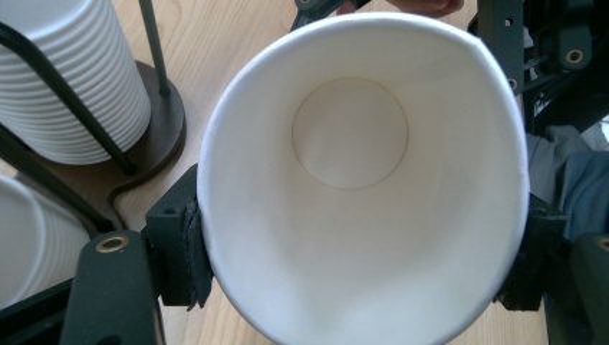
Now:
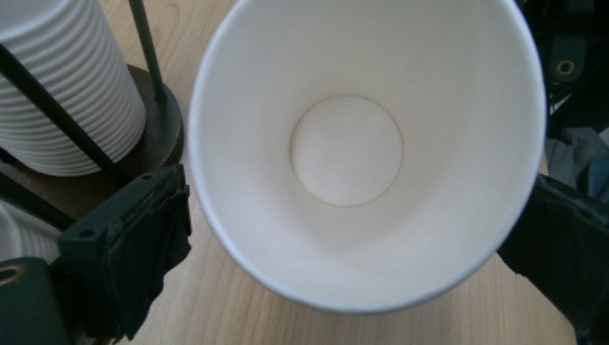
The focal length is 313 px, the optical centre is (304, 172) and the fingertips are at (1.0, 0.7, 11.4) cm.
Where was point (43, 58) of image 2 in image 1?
[66, 55]
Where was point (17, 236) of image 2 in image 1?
[41, 217]
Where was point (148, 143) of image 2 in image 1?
[153, 133]
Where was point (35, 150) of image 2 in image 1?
[50, 139]
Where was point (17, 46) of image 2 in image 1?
[46, 44]
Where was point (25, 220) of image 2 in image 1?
[46, 203]
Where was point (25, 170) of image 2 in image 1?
[38, 158]
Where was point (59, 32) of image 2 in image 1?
[80, 31]
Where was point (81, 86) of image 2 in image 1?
[95, 81]
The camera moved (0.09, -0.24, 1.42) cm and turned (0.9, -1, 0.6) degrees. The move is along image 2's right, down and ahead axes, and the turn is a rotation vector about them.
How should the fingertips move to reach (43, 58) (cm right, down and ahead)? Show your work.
Same point in image 1: (66, 55)
Lens distortion: small
Without the rotation = (66, 55) rotated by (-0.9, 1, -0.6) degrees = (75, 64)
Parallax in x = 75 - 43 = 32 px
Pixels from centre = 75 - 304 = -229 px
Depth = (focal length * move right - pixels from centre * move ahead) / parallax = (313 * 0.09 - (-229) * 1.42) / 32 = (28.17 - (-325.18)) / 32 = 353.35 / 32 = 11.0 cm
Right of the camera ~ -9.3 cm
Down from the camera ~ -4.1 cm
From the fingertips = (right, down, depth) - fingertips = (-9.3, -4.1, 11.0) - (1.0, 0.7, 11.4) = (-10.3, -4.8, -0.4) cm
Between the fingers? no
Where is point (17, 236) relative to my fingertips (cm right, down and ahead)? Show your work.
Same point in image 1: (41, 217)
Lens distortion: small
Without the rotation = (41, 217) rotated by (-0.9, 1, -0.6) degrees = (50, 224)
Parallax in x = 50 - 17 = 33 px
Pixels from centre = 50 - 304 = -254 px
Depth = (focal length * move right - pixels from centre * move ahead) / parallax = (313 * 0.09 - (-254) * 1.42) / 33 = (28.17 - (-360.68)) / 33 = 388.85 / 33 = 11.8 cm
Right of the camera = (x - centre x) * depth / focal length = (17 - 304) * 11.8 / 313 = -10.8 cm
Down from the camera = (y - centre y) * depth / focal length = (236 - 172) * 11.8 / 313 = 2.4 cm
From the fingertips = (right, down, depth) - fingertips = (-10.8, 2.4, 11.8) - (1.0, 0.7, 11.4) = (-11.8, 1.7, 0.4) cm
Between the fingers? no
